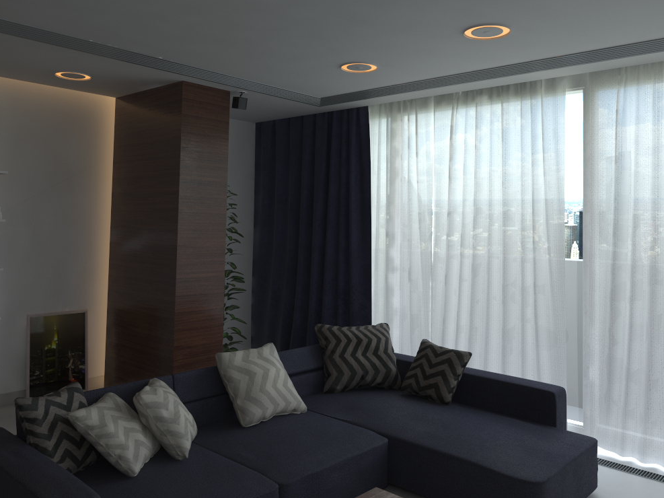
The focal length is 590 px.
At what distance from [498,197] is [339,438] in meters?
2.28

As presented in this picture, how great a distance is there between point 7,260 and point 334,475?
322 cm

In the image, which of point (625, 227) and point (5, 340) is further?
point (5, 340)

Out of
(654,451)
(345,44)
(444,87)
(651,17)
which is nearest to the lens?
(651,17)

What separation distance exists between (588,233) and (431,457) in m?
1.99

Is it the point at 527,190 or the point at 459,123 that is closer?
the point at 527,190

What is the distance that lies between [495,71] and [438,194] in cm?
123

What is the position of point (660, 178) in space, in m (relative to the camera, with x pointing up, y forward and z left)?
(0.45, 3.74, -2.08)

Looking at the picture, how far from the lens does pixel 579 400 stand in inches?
170

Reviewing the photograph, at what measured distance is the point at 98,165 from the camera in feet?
17.1

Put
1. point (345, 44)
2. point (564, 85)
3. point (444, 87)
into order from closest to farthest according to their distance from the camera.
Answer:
point (345, 44) → point (564, 85) → point (444, 87)

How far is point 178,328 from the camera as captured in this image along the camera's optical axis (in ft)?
15.0

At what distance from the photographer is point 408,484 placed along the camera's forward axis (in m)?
3.38

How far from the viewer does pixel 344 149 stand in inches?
217

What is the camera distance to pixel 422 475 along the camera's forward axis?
10.9ft

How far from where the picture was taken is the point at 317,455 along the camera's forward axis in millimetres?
3121

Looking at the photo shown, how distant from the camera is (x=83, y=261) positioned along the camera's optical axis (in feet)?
17.0

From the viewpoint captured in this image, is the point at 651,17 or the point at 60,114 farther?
the point at 60,114

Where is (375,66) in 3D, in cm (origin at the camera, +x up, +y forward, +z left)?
(123, 392, -29)

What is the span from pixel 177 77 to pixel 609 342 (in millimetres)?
3558

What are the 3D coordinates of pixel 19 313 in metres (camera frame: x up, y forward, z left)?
(-0.51, 4.81, 2.50)

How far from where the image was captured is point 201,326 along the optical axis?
186 inches

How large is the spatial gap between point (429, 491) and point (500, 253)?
6.52 ft
